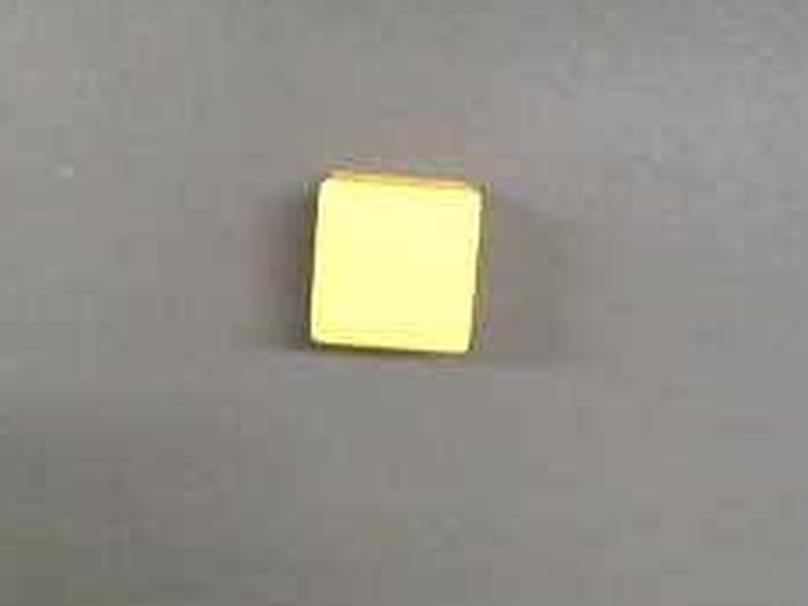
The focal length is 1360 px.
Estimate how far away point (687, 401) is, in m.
0.48
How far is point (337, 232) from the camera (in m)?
0.42
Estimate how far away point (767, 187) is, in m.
0.46
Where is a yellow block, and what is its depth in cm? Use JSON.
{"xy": [397, 239], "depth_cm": 42.5}
